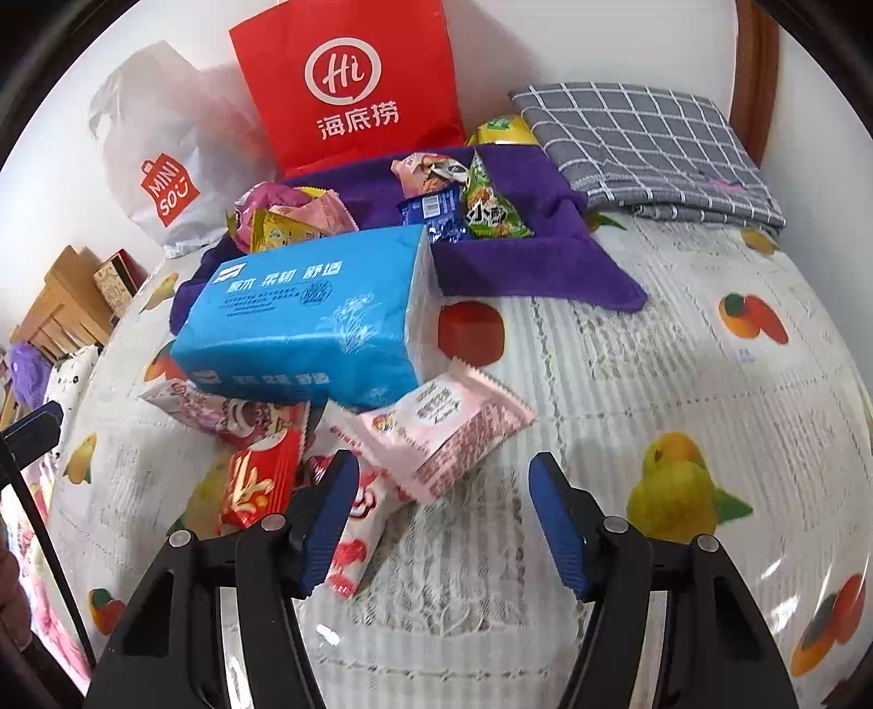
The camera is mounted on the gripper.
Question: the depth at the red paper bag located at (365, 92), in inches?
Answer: The camera is 10.1 in from the red paper bag located at (365, 92).

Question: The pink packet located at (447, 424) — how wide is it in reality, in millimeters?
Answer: About 43 mm.

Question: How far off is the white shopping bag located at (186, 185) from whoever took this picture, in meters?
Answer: That's 0.282 m.

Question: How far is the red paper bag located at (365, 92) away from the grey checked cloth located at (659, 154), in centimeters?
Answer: Around 33.3 cm.

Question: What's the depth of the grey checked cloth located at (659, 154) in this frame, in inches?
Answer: I'd estimate 10.5 in.

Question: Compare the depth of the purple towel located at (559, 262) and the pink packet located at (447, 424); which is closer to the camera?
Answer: the pink packet

